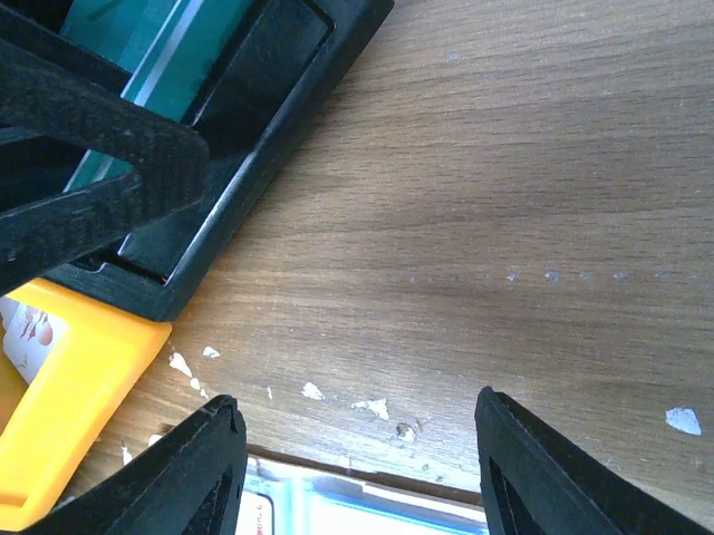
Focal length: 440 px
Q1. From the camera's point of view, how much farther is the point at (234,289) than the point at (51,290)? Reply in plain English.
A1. Something like 0.036 meters.

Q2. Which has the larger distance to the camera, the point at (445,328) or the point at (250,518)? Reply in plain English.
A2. That would be the point at (250,518).

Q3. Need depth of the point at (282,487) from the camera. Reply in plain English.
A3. Depth: 0.155 meters.

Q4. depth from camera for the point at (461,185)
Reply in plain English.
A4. 0.128 meters or so.

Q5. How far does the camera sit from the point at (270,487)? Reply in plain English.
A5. It's about 0.158 meters away.

